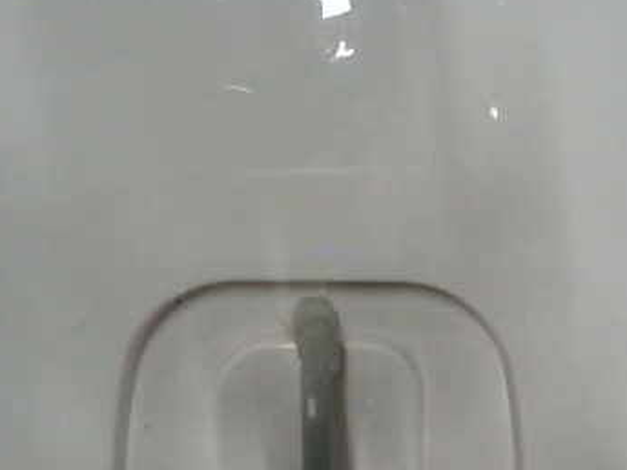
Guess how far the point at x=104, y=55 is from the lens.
15.7 cm from the camera.

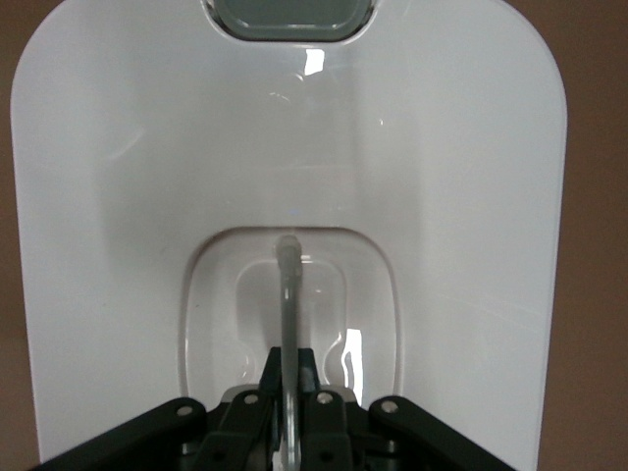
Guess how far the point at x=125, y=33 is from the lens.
13.9 cm from the camera.

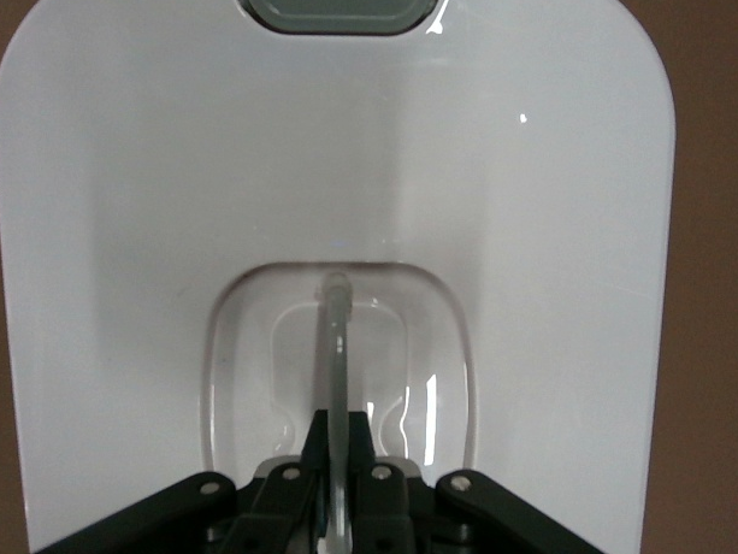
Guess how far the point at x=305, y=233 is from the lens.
16.5 cm from the camera.

